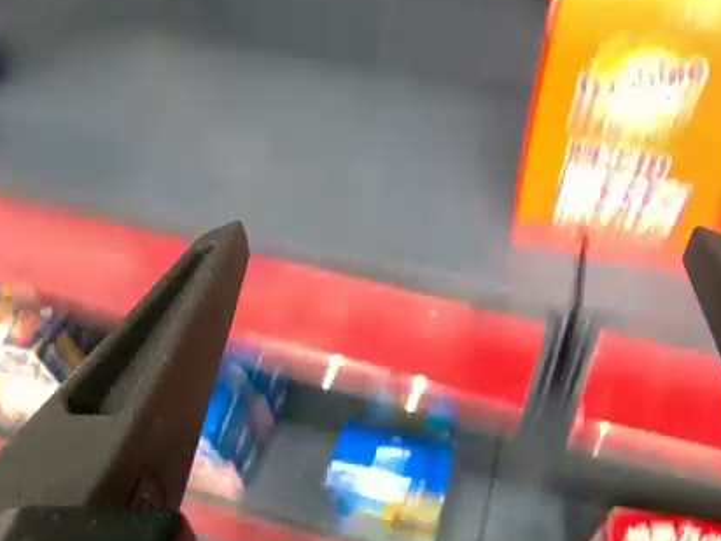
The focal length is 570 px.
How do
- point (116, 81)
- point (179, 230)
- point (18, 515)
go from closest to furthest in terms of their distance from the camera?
point (18, 515) < point (179, 230) < point (116, 81)

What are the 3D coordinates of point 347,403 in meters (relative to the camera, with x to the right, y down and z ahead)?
(-0.013, 0.144, 0.628)

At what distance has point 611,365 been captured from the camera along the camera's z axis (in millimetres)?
207

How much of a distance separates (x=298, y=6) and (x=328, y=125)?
0.13m

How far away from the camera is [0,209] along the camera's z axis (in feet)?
0.88

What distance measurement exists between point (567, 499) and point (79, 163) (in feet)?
1.68

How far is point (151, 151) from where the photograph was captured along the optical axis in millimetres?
288

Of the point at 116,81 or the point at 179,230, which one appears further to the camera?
the point at 116,81

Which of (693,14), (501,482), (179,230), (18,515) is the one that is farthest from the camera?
(501,482)

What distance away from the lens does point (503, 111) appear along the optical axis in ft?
0.95

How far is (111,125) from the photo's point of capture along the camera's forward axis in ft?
1.00

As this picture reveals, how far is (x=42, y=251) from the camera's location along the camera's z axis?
271 millimetres

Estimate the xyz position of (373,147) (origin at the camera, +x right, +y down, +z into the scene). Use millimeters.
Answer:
(7, -60, 279)

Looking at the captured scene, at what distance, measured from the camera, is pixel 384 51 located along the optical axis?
0.33 m

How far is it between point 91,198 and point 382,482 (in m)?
0.31

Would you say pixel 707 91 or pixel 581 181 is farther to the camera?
pixel 581 181

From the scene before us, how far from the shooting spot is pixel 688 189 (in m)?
0.20

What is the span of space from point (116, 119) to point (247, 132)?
6.9 cm

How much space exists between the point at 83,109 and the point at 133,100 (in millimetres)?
25

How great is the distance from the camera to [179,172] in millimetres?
277

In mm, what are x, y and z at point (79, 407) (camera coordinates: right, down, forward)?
(-38, 19, 83)

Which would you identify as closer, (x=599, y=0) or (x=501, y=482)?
(x=599, y=0)
